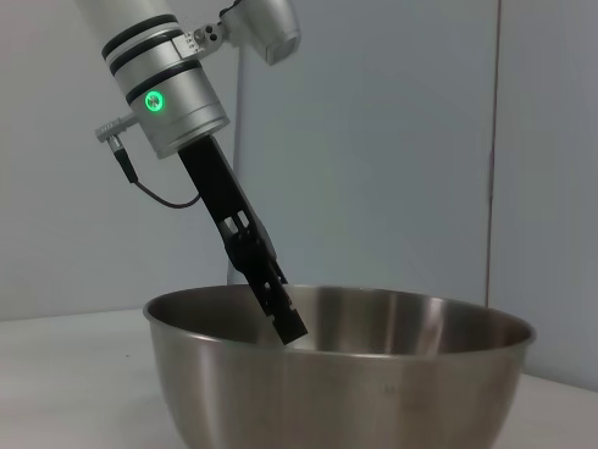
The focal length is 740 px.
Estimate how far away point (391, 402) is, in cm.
32.6
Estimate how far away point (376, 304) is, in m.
0.519
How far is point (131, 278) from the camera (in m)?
0.913
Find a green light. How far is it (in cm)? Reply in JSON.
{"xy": [154, 100], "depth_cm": 44.6}
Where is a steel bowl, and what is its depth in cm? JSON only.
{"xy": [396, 391], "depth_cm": 32.6}
